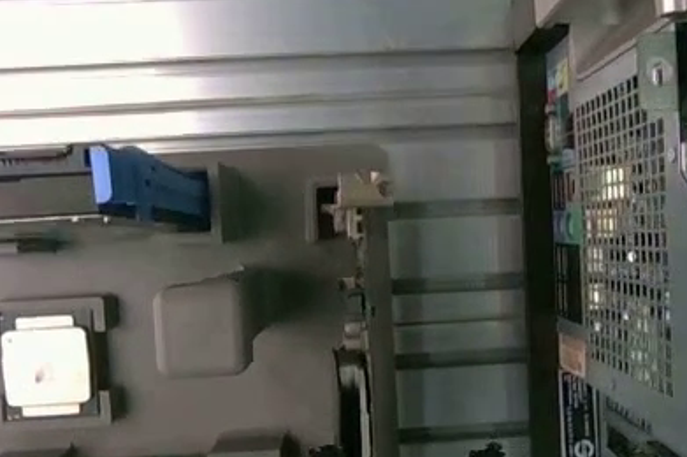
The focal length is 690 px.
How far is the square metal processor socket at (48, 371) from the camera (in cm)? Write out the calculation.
True span ≈ 4.3 cm
Edges: (2, 374), (90, 369)
Apparent span = sqrt((90 - 2)^2 + (374 - 369)^2) = 88 px
Depth = focal length * true span / apparent span = 690 * 4.3 / 88 = 33.7 cm
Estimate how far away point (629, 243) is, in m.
0.257
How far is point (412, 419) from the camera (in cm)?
36.9
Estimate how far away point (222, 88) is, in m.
0.361
